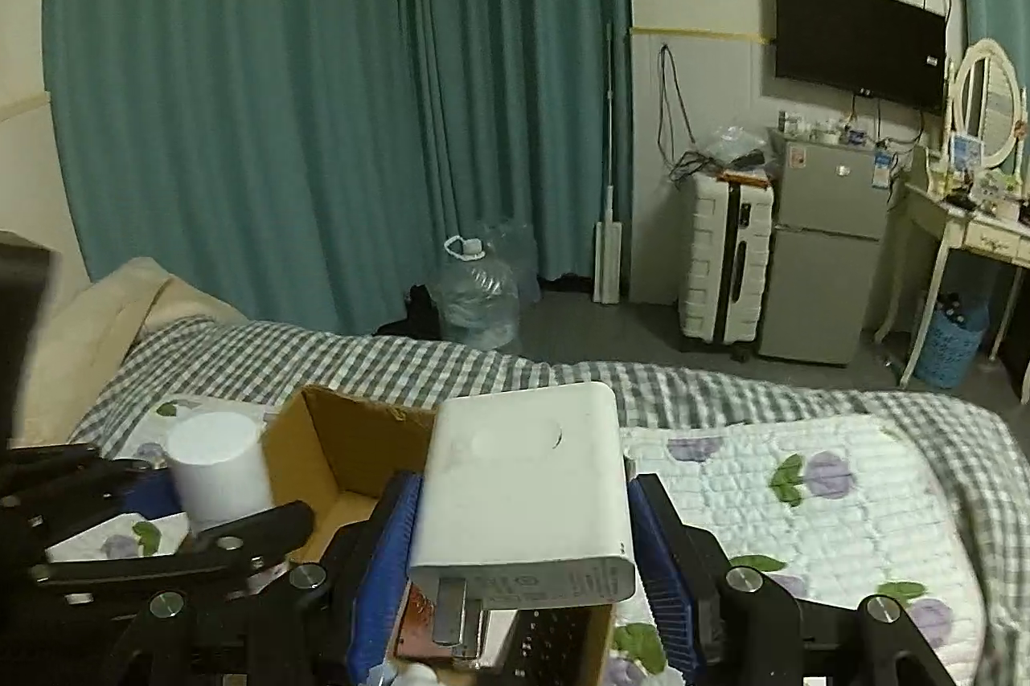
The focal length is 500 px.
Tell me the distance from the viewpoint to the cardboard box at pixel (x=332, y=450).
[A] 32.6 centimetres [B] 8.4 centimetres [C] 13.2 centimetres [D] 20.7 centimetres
[A] 32.6 centimetres
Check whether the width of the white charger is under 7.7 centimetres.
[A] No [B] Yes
[B] Yes
